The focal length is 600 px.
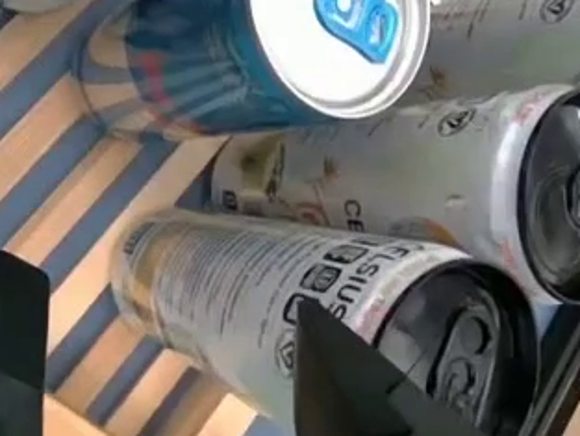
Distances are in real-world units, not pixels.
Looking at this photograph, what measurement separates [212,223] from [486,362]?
9.7 centimetres

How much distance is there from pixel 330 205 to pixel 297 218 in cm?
2.0

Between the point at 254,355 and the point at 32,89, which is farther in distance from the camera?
the point at 32,89

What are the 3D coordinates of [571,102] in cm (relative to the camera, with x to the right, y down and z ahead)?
(6.9, -2.8, 15.3)

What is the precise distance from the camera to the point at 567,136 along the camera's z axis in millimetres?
153

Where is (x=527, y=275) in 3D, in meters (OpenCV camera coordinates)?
(0.057, 0.014, 0.150)

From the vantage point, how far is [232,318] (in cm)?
15.8

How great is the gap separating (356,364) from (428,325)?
0.173 feet

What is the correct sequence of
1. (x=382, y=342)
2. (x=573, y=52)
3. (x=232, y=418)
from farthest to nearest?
(x=232, y=418), (x=573, y=52), (x=382, y=342)

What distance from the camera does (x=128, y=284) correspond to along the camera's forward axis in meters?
0.222

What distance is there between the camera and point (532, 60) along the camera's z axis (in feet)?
0.603

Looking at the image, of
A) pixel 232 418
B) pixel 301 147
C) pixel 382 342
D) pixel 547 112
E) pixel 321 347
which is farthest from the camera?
pixel 232 418

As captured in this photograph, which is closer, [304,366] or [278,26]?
[304,366]

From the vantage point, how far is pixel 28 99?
0.710ft

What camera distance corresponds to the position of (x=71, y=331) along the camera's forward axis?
0.757 feet

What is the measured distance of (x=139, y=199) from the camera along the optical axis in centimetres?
24.2

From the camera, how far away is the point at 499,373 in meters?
0.143

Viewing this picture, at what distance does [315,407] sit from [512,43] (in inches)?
5.65

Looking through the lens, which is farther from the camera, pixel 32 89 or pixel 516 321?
pixel 32 89

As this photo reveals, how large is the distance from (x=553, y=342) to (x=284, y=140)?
28.2cm

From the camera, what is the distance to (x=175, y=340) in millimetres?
191

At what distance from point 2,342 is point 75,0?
0.593ft

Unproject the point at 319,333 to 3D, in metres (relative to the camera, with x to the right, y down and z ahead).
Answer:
(0.004, 0.018, 0.094)
